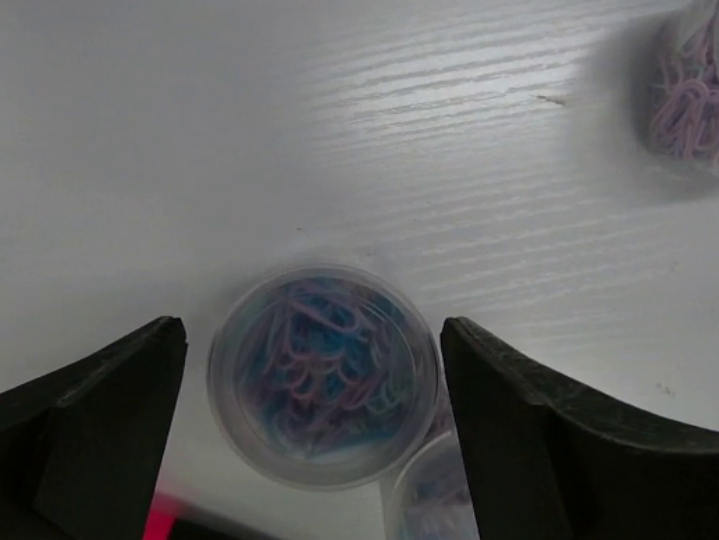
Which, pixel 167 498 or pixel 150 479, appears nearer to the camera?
pixel 150 479

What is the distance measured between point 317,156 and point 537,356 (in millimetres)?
101

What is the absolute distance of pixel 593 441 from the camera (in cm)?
6.6

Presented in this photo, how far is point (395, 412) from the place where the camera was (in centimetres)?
13.9

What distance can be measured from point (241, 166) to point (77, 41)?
0.068m

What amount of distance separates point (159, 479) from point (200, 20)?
0.523 ft

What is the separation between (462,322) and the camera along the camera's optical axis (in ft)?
0.452

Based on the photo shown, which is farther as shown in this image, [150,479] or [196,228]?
[196,228]

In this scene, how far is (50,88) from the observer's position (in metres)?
0.176

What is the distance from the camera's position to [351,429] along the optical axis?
138 mm

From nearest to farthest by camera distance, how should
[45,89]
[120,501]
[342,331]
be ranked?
1. [120,501]
2. [342,331]
3. [45,89]

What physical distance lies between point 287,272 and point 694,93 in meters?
0.131

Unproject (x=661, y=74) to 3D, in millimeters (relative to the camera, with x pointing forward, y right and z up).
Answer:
(168, 91, 59)

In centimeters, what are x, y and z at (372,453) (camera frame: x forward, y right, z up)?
(14.0, 0.3, -4.7)

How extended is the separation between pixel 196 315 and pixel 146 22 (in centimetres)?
9.8

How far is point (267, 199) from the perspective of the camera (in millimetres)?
182

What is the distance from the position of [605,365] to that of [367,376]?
0.326ft

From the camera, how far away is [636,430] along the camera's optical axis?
72 millimetres

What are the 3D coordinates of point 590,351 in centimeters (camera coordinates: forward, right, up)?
(19.0, 7.9, -2.8)

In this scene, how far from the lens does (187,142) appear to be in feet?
0.586

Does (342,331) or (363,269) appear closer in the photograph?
(342,331)

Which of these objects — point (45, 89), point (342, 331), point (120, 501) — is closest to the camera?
point (120, 501)

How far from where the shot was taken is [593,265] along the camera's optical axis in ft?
0.613
